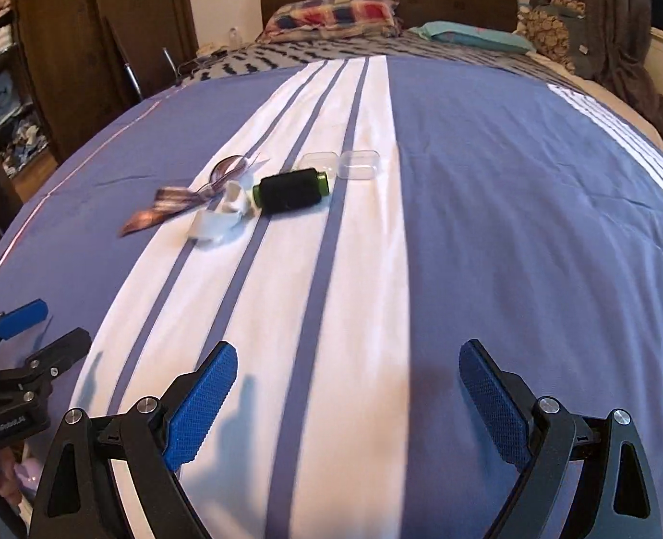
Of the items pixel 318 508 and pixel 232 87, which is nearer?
pixel 318 508

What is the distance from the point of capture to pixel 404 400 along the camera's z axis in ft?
0.369

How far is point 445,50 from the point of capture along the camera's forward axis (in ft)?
2.514

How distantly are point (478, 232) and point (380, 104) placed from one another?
0.856 ft

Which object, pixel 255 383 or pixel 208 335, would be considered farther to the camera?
pixel 208 335

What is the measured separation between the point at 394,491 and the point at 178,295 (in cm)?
16.2

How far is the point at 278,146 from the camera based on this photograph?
11.43 inches

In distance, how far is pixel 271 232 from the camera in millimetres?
198

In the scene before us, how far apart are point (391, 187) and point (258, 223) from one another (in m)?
0.102

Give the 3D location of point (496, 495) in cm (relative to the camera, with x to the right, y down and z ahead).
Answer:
(6.4, 9.1, 7.9)

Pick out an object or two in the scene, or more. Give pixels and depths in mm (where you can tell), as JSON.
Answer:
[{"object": "clear plastic case", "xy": [341, 163]}, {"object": "brown crinkled wrapper", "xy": [163, 209], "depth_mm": 221}, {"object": "white crumpled scrap", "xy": [221, 220], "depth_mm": 192}, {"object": "wooden wardrobe", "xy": [73, 46]}]

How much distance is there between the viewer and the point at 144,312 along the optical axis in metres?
0.165

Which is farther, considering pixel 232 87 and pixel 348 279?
pixel 232 87

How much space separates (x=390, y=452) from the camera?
9.9cm

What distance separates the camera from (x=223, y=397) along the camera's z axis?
0.324 ft

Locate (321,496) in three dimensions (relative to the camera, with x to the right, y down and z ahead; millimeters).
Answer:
(-5, 89, 91)

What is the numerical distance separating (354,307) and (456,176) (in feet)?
0.492

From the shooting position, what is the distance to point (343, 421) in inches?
4.37
